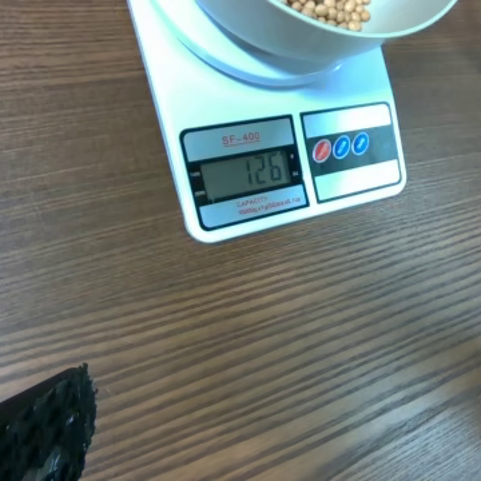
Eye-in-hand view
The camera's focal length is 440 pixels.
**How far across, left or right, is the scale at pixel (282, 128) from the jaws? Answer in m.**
0.014 m to the left

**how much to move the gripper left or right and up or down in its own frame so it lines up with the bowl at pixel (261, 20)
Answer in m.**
0.019 m to the left / 0.076 m up

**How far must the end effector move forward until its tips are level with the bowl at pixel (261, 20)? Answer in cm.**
roughly 13.6 cm

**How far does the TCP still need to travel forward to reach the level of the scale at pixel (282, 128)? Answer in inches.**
roughly 7.3 in

